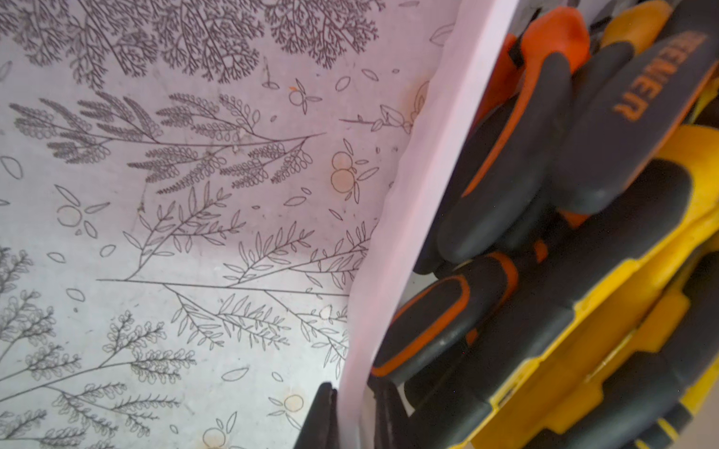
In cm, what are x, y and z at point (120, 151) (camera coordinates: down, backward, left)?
(-2.6, -12.2, 9.1)

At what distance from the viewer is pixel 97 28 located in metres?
0.116

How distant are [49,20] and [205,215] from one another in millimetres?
83

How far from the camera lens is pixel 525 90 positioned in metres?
0.091

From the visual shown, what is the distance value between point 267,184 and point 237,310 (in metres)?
0.051

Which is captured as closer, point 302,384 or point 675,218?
point 675,218

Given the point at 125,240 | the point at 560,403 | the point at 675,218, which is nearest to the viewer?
the point at 675,218

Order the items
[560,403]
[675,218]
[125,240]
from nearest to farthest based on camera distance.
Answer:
[675,218]
[560,403]
[125,240]

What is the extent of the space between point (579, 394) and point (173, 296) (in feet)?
0.493

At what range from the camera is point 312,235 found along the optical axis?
0.449 feet

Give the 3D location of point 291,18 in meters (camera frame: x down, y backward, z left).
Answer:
(-0.076, -0.124, 0.027)

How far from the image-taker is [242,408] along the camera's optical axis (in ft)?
0.469

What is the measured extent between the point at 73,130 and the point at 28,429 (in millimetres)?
113

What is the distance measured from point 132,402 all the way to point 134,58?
0.421 feet

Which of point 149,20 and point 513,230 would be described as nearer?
point 513,230

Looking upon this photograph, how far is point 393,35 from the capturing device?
0.130 meters

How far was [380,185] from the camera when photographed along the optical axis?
139mm

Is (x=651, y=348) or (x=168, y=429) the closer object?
(x=651, y=348)

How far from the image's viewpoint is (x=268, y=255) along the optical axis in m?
0.135

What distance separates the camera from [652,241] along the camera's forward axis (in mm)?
80

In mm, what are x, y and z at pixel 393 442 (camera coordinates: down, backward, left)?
(44, -70, -7)

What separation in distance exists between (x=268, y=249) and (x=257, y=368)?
0.049m

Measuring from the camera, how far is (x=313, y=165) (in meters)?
0.133
